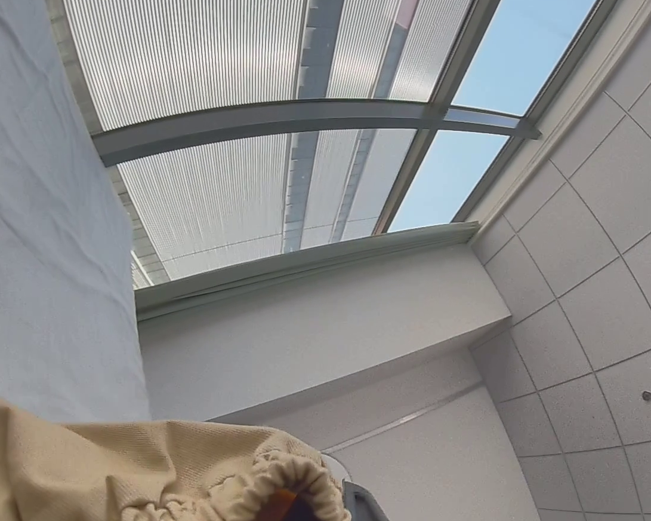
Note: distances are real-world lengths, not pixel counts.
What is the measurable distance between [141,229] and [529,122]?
262.8 centimetres

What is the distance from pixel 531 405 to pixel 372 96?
2.799m

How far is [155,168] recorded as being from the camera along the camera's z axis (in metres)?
1.269

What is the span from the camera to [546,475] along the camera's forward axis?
2071 mm

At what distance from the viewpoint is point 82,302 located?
0.656m

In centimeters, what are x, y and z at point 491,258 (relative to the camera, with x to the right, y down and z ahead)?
(150.4, -6.4, 264.1)

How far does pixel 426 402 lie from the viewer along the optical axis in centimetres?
263.9

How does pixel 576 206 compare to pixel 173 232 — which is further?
pixel 576 206

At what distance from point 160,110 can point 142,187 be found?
1.165 feet

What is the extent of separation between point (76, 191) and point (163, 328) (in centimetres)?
128.2

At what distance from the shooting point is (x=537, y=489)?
2151mm

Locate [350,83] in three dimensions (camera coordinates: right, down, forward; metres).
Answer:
(0.116, -0.852, 1.423)

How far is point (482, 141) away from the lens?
2059 mm

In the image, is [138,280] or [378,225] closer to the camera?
[138,280]

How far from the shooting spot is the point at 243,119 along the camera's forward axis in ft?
4.226

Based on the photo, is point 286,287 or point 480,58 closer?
point 480,58

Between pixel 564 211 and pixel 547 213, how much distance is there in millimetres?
150

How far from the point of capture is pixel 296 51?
1196 millimetres

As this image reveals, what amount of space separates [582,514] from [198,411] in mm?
3347

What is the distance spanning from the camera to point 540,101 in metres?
1.842

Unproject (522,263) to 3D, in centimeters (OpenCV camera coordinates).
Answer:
(162.0, -3.0, 231.6)

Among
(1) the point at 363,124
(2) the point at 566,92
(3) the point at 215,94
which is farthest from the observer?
(2) the point at 566,92

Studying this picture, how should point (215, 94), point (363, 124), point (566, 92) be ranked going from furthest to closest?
1. point (566, 92)
2. point (363, 124)
3. point (215, 94)
